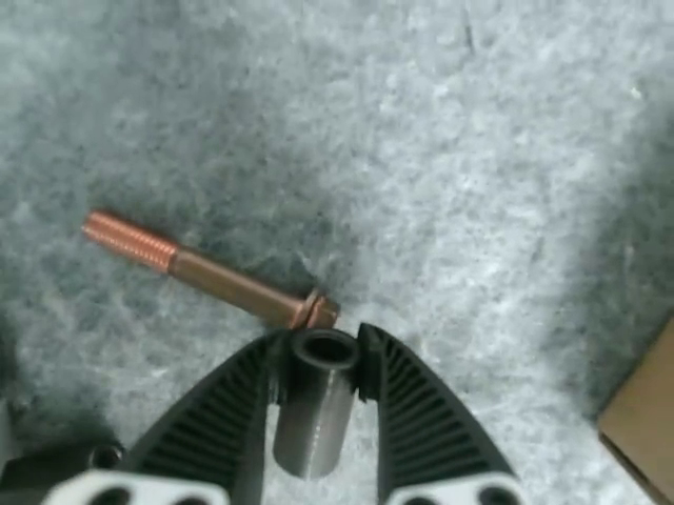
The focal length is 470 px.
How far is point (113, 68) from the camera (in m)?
0.128
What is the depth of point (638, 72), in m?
0.122
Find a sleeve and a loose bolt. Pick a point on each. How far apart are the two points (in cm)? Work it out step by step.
Sleeve: at (312, 411), depth ≈ 11.2 cm
Loose bolt: at (200, 267), depth ≈ 13.0 cm
Gap in the image plane ≈ 4.6 cm
Depth gap = 13.0 - 11.2 = 1.8 cm
Total distance = √(gap in the image plane² + depth gap²) = √(4.6² + 1.8²) = 4.9 cm
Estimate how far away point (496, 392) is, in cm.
13.5
